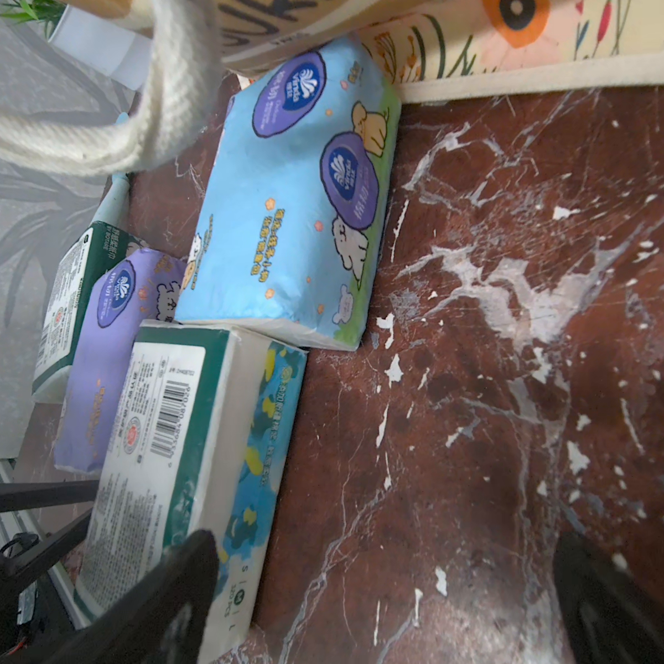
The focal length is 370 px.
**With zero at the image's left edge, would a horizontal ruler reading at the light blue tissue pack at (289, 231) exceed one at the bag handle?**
yes

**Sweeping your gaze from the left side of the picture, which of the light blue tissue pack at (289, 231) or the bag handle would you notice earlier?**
the bag handle

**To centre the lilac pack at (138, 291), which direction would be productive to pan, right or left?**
left

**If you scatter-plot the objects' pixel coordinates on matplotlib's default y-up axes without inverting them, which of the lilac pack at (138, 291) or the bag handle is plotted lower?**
the bag handle

